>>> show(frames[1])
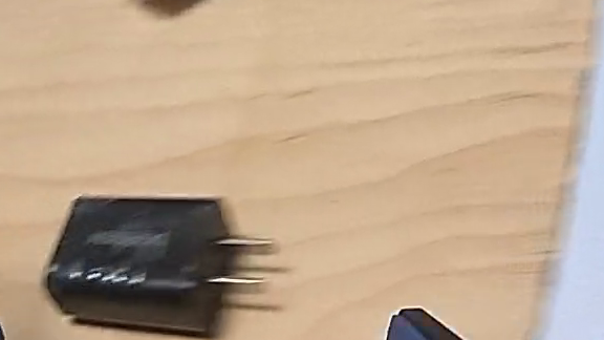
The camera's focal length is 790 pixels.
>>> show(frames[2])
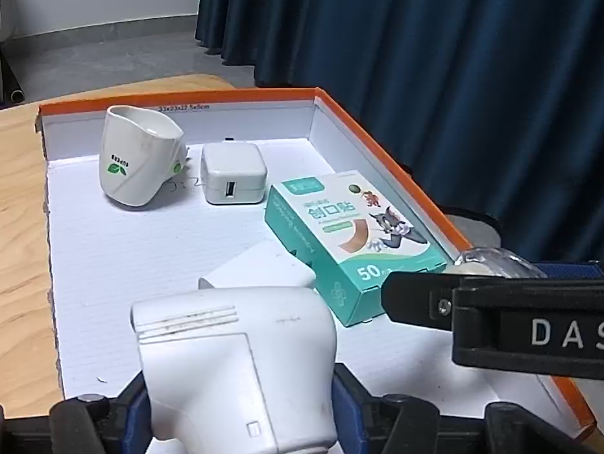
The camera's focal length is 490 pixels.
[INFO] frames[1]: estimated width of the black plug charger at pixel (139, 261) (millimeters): 37
